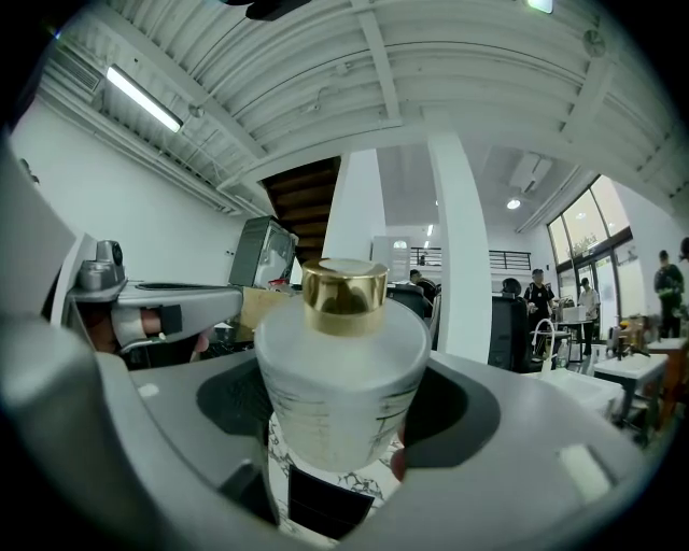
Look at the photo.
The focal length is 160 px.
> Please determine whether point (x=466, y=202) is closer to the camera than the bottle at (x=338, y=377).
No
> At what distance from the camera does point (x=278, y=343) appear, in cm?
Somewhere near 6.9 cm.
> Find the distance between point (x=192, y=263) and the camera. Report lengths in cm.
Depth: 226.0 cm.
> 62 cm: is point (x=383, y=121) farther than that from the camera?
Yes
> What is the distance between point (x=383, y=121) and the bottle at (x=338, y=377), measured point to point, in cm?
Approximately 171.2 cm.
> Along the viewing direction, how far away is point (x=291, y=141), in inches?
The depth is 61.7 in.
